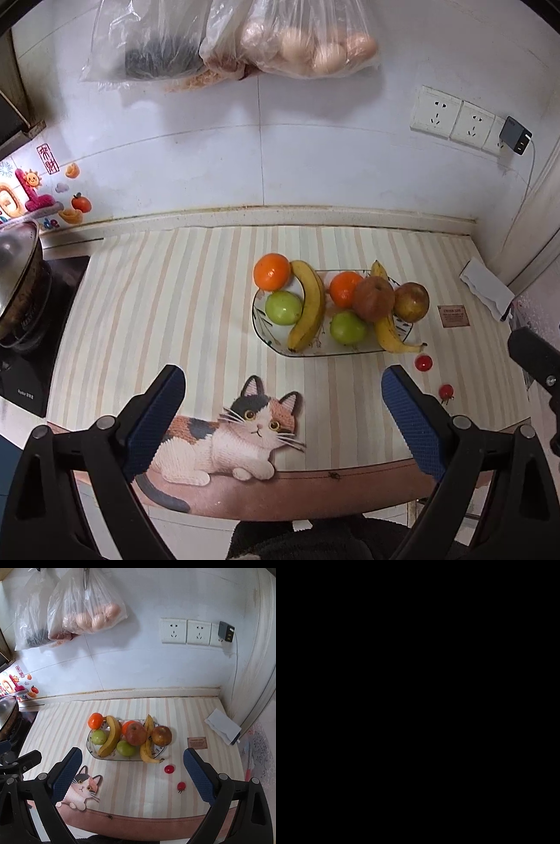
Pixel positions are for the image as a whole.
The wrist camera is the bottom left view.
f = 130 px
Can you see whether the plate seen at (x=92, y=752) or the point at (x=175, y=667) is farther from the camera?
point at (x=175, y=667)
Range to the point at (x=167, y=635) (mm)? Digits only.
386
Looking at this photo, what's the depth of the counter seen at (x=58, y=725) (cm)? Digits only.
53.9
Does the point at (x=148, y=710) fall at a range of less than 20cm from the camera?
nope
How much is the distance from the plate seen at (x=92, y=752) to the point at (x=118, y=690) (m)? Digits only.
0.299
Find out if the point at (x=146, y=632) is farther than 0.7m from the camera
nope
